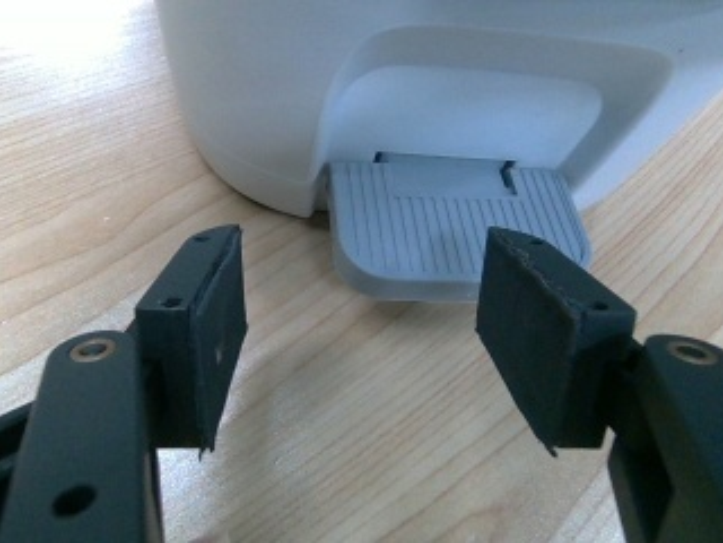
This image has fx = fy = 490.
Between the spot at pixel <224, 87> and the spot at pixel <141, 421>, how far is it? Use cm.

8.6 centimetres.

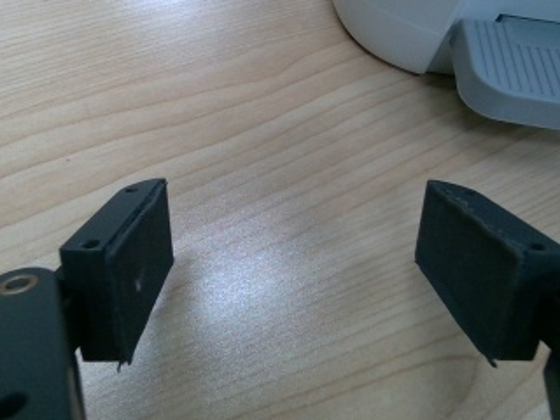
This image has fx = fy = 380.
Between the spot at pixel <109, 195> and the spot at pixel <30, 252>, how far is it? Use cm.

2.9 centimetres.

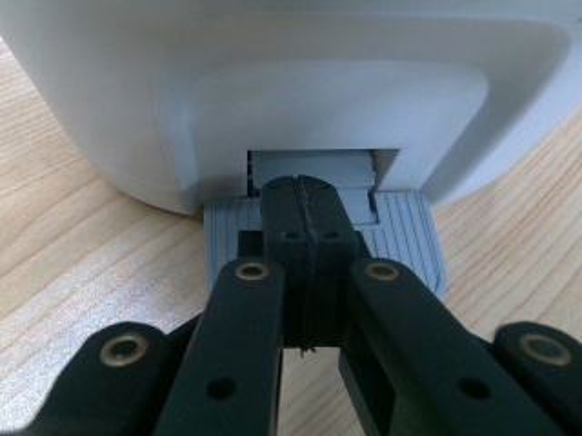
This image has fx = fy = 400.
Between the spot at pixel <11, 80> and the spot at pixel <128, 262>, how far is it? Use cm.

9.5 centimetres.

